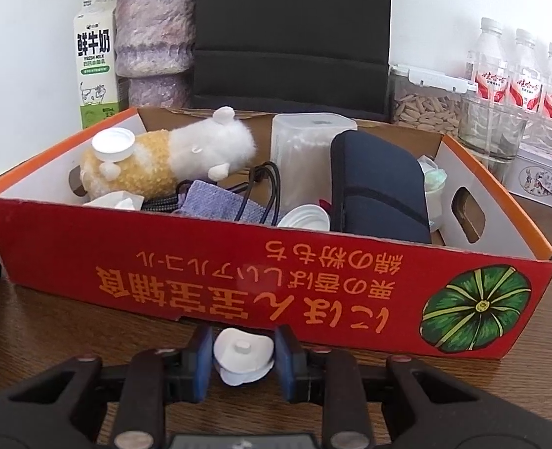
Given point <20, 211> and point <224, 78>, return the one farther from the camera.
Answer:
Point <224, 78>.
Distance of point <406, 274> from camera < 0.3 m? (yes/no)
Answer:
Yes.
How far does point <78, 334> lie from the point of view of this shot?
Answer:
0.185 m.
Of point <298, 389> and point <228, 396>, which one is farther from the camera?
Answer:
Point <228, 396>.
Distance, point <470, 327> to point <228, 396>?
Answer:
0.128 m.
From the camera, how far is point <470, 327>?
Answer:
0.166 m.
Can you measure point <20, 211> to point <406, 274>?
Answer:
0.202 m.
